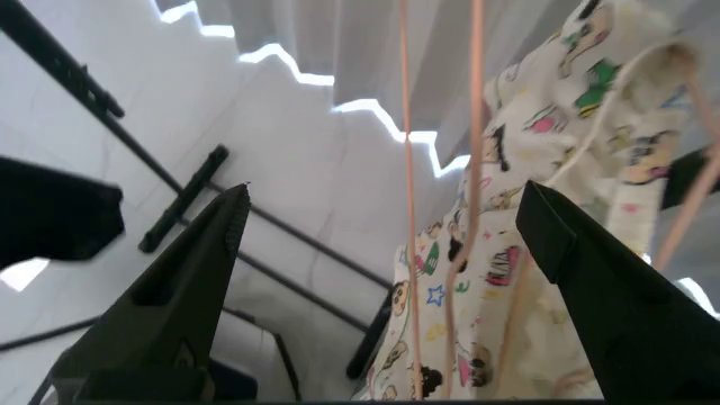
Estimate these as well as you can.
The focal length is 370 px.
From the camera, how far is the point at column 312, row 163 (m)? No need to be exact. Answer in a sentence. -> The camera's distance to the point at column 312, row 163 comes out to 1.22 meters.
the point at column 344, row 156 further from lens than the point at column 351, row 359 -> Yes.
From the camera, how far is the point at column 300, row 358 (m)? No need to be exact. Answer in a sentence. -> In camera coordinates, the point at column 300, row 358 has a depth of 1.03 meters.
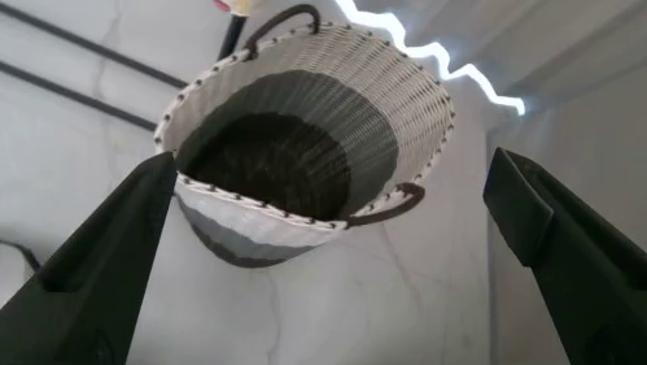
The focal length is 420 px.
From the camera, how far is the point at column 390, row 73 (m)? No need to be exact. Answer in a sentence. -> The camera's distance to the point at column 390, row 73 comes out to 0.80 meters.
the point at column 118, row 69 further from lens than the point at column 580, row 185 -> No.
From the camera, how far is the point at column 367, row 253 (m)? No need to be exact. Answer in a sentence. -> In camera coordinates, the point at column 367, row 253 has a depth of 1.09 meters.
